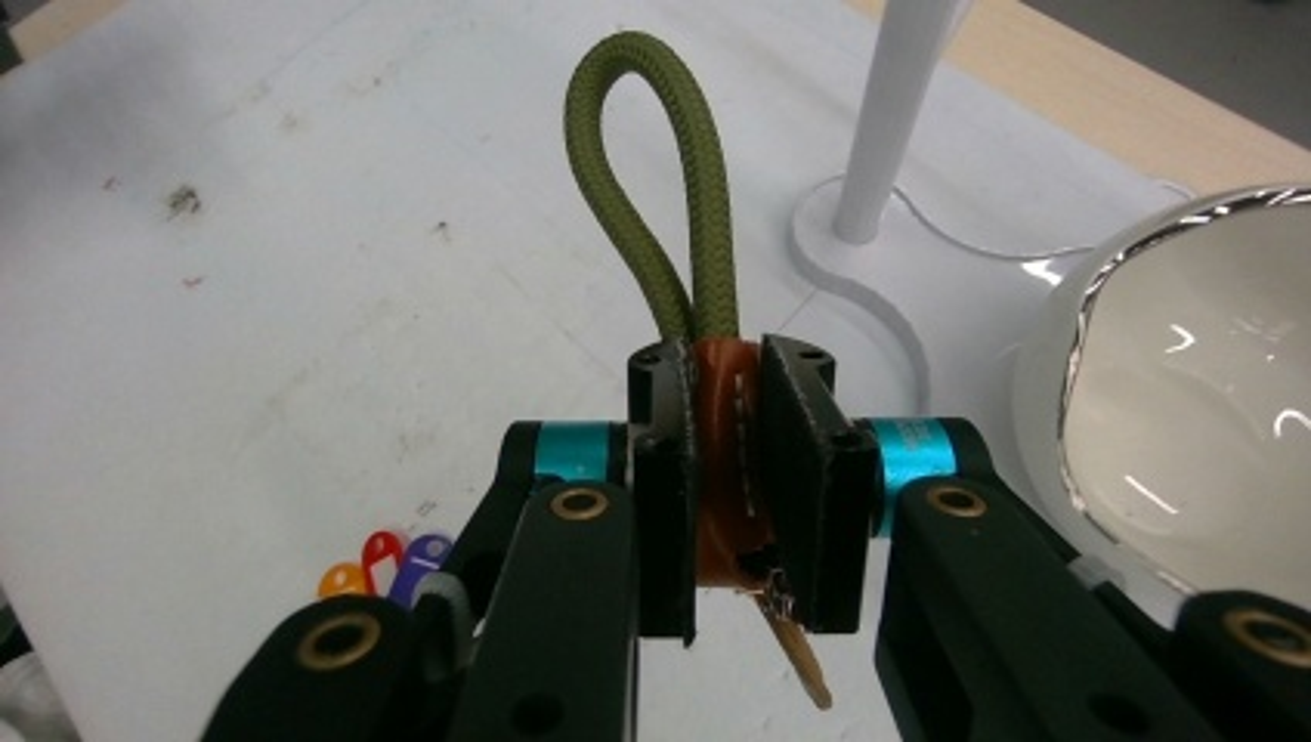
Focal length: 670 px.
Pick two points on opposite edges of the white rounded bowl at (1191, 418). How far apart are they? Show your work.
True size ≈ 10.6 cm
Edges: (1161, 214), (1161, 579)
Apparent size = 579 − 214 = 365 px
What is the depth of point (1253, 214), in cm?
19.0
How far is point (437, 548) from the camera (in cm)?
28.0
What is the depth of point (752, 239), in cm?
32.2
